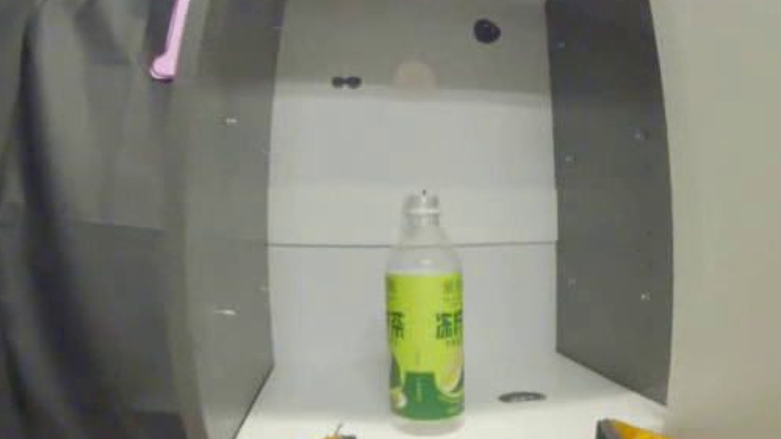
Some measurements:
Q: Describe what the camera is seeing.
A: The camera looks into a box-like compartment with grey side walls, a pale back panel and a white base. A clear bottle with a green and yellow label stands upright inside it. Dark fabric hangs on the left, with a pink object at the top, and bits of orange show along the bottom edge.
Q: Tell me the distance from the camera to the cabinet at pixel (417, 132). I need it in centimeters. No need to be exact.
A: Depth: 64 cm.
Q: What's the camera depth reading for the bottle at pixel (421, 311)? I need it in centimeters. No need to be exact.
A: Approximately 37 cm.
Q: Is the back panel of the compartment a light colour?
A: Yes, it's whitish.
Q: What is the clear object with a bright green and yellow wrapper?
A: It is a drink bottle with a label around it.
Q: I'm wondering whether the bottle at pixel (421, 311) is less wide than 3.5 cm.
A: no
